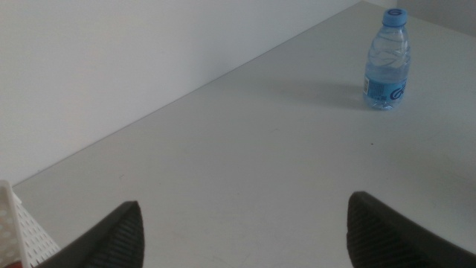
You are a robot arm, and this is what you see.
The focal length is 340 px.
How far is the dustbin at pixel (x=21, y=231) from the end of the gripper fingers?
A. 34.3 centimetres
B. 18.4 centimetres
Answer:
A. 34.3 centimetres
